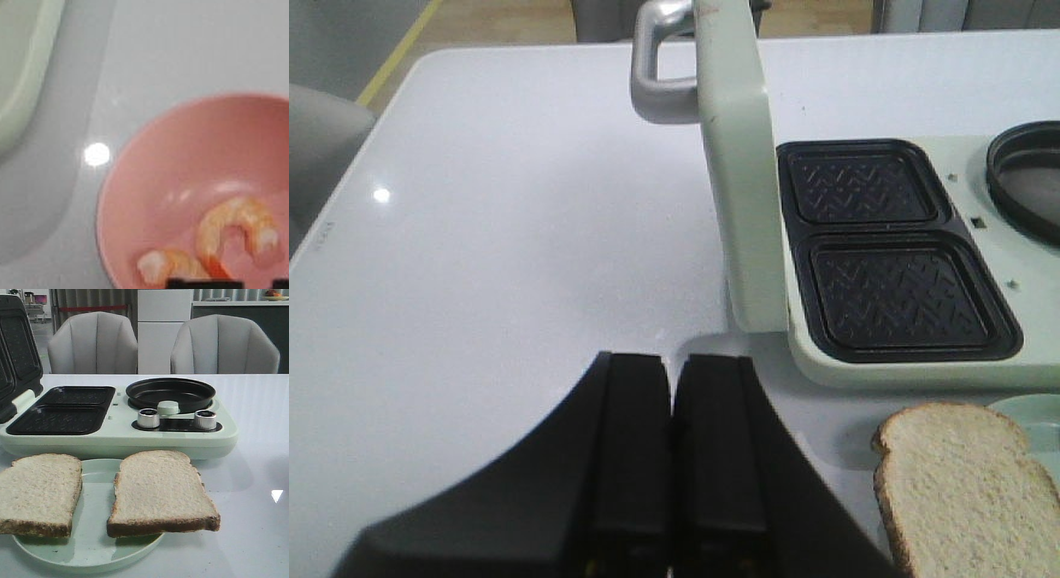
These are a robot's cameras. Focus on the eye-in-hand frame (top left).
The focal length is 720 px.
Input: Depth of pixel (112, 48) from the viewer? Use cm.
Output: 47.9 centimetres
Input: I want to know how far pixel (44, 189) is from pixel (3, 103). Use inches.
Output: 2.5 inches
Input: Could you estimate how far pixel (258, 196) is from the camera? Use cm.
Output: 39.0 centimetres
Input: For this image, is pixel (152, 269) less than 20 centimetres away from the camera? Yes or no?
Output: no
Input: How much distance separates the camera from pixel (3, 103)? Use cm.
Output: 38.9 centimetres
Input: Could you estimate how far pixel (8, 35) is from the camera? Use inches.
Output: 16.3 inches
